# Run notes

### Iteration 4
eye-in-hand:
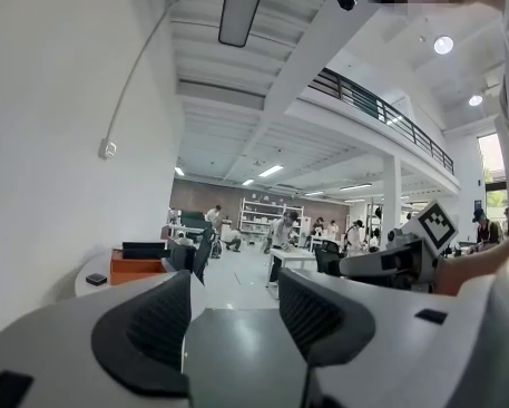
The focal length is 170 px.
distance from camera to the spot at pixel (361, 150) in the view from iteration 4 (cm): 285
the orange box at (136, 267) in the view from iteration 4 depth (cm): 66

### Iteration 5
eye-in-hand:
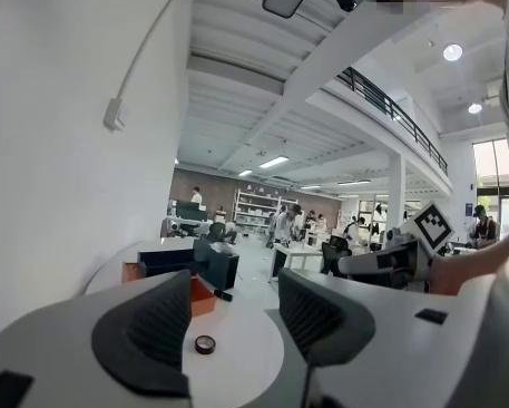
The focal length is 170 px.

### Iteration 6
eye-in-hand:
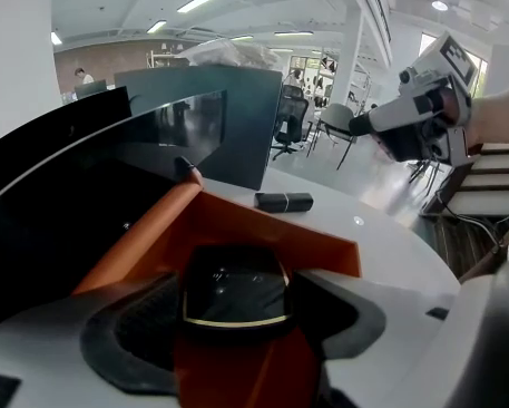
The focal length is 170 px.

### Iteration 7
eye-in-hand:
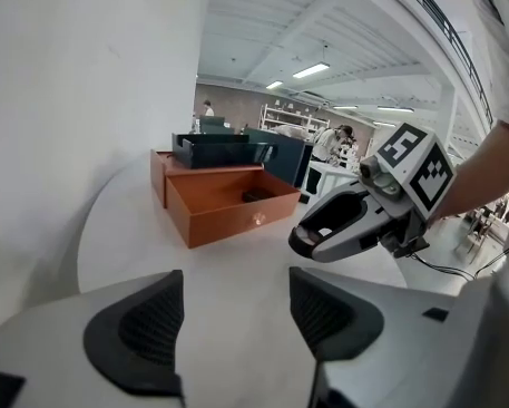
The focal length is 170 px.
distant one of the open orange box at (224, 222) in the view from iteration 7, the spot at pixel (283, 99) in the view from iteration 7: spot at pixel (283, 99) in the view from iteration 7
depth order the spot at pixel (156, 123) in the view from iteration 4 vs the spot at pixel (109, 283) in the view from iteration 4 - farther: spot at pixel (156, 123) in the view from iteration 4
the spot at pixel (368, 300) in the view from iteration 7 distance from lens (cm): 5
